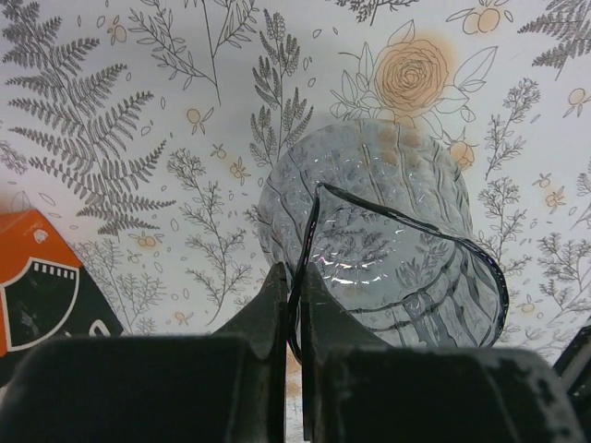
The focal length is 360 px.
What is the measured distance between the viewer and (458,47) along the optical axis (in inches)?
7.36

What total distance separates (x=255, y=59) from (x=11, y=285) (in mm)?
208

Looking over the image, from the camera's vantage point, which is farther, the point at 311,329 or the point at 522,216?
the point at 522,216

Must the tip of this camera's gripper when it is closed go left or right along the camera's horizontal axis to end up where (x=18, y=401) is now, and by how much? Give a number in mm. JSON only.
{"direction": "left", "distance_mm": 22}

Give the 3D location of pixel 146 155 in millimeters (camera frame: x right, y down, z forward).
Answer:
(-100, -43, 233)

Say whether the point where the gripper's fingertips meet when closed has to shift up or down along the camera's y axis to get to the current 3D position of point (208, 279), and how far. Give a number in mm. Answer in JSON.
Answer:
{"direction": "down", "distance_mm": 25}

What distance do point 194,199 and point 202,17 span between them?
11.2 centimetres

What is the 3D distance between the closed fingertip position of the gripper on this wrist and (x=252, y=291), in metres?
0.149

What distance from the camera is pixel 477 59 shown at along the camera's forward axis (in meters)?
0.189

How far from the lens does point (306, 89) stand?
0.204 meters

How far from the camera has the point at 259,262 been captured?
0.273m

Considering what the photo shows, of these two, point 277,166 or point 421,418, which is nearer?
point 421,418

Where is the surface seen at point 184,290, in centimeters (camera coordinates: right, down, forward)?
(-9.5, 5.5, 29.4)

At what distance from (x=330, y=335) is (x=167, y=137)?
19.0cm

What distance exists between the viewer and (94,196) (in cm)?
25.2

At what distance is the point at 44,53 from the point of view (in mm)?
204

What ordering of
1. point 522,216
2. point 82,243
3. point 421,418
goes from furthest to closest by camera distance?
1. point 82,243
2. point 522,216
3. point 421,418

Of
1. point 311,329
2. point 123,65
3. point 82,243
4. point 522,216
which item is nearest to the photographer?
point 311,329

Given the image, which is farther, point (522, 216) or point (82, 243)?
point (82, 243)

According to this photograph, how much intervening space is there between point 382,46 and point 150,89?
133mm

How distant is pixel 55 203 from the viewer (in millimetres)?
258

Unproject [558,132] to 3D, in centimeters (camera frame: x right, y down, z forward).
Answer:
(14.8, -5.2, 20.6)

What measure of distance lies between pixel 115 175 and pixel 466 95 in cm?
22.4

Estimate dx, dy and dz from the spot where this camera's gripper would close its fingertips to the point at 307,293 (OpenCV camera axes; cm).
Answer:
(0.4, 0.1, -4.3)

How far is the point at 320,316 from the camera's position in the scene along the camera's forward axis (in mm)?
89

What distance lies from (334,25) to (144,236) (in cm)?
19.3

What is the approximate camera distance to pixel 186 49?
19.7 centimetres
